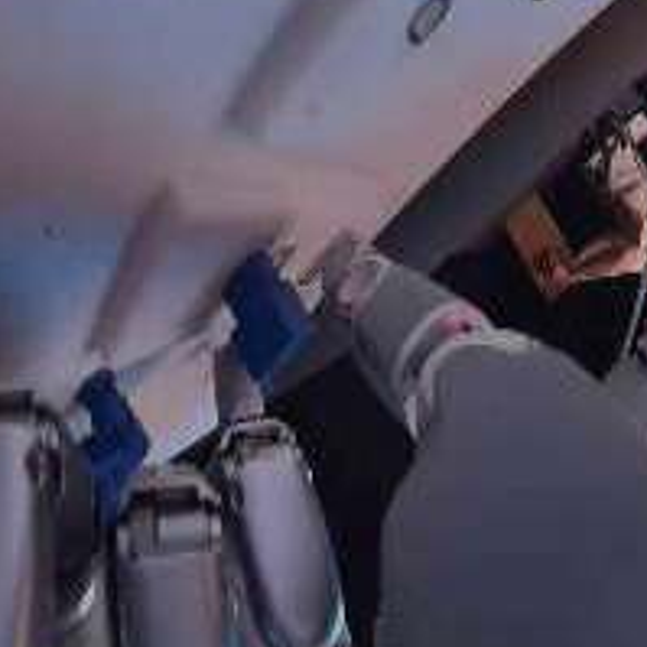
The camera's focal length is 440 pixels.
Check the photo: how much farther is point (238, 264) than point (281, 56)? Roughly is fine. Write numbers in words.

Five centimetres.

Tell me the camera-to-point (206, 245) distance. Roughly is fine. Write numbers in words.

Eleven centimetres.

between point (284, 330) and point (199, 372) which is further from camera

Point (199, 372).

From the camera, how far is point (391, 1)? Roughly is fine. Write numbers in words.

Eight centimetres.

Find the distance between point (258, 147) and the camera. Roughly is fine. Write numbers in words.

Ten centimetres.

